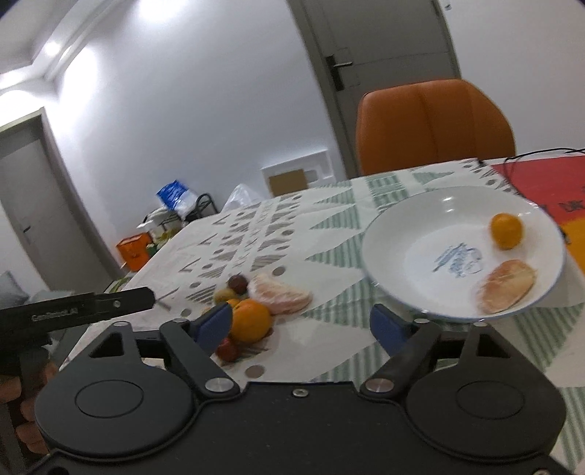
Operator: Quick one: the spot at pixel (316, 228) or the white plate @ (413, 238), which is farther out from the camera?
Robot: spot at pixel (316, 228)
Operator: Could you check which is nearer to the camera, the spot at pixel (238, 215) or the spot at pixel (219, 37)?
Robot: spot at pixel (238, 215)
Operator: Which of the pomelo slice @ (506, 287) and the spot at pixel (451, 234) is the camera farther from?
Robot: spot at pixel (451, 234)
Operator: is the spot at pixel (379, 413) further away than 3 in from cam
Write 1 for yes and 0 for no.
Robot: 0
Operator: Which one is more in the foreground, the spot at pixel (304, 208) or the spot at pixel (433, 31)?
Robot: spot at pixel (304, 208)
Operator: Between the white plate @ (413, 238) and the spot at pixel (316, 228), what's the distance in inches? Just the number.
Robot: 6.0
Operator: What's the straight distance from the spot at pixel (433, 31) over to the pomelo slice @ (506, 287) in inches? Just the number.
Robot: 67.7
